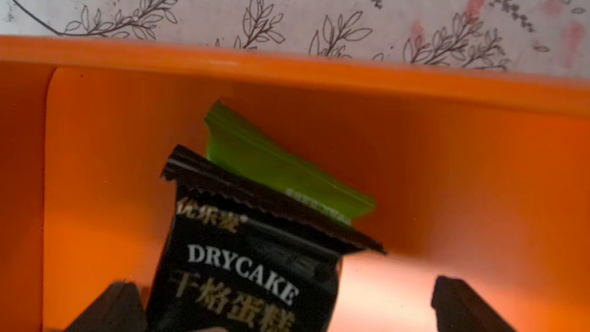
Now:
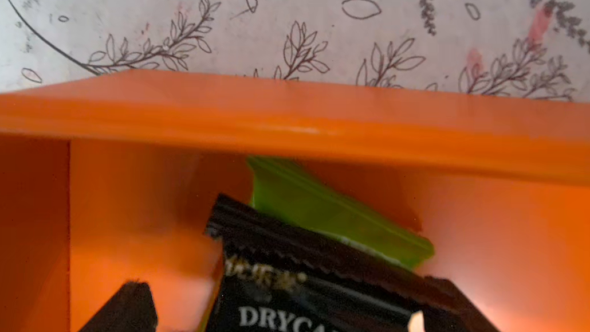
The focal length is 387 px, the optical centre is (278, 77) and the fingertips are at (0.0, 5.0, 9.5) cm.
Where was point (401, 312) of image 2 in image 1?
[331, 254]
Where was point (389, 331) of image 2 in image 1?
[320, 271]
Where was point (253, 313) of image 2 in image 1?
[200, 251]
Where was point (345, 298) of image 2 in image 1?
[282, 240]
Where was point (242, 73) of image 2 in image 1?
[204, 42]
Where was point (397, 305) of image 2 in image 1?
[328, 247]
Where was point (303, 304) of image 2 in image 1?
[245, 244]
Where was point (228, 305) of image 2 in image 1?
[178, 242]
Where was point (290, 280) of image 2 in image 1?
[233, 220]
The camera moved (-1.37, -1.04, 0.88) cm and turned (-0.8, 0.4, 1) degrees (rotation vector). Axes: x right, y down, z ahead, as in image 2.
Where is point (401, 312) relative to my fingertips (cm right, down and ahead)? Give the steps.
Same point in image 1: (331, 254)
Lens distortion: small
With the camera's turn undone = (331, 254) rotated by (0.8, -0.4, -1) degrees = (331, 246)
Shift in x = 331 − 401 = -70 px
Pixels from centre = 331 − 278 = 53 px
Depth = (focal length × move right − pixels from centre × move ahead) ÷ shift = (387 × (-1.37) − 53 × 0.88) ÷ (-70) = (-530.19 − 46.64) ÷ (-70) = -576.83 ÷ (-70) = 8.2 cm
Right of the camera ≈ 2.6 cm
Down from the camera ≈ 4.7 cm
Offset = (right, down, depth) − fingertips = (2.6, 4.7, 8.2) − (0.0, 5.0, 9.5) = (2.6, -0.3, -1.3) cm
Is that point where the fingertips would close? maybe
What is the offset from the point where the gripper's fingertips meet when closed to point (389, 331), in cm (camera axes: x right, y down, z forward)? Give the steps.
Same point in image 1: (320, 271)
Lens distortion: small
With the camera's turn undone = (320, 271) rotated by (0.8, -0.4, -1) degrees = (320, 263)
Shift in x = 320 − 389 = -69 px
Pixels from centre = 320 − 278 = 42 px
Depth = (focal length × move right − pixels from centre × move ahead) ÷ shift = (387 × (-1.37) − 42 × 0.88) ÷ (-69) = (-530.19 − 36.96) ÷ (-69) = -567.15 ÷ (-69) = 8.2 cm
Right of the camera ≈ 2.4 cm
Down from the camera ≈ 5.0 cm
Offset = (right, down, depth) − fingertips = (2.4, 5.0, 8.2) − (0.0, 5.0, 9.5) = (2.4, 0.0, -1.3) cm
Is that point where the fingertips would close? maybe
